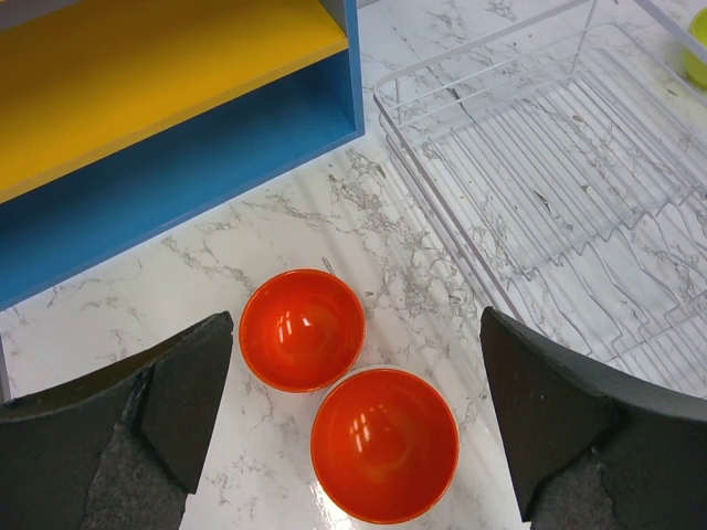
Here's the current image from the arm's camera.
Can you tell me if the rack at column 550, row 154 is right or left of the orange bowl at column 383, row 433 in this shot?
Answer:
Right.
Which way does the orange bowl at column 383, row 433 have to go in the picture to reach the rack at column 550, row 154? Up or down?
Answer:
Up.
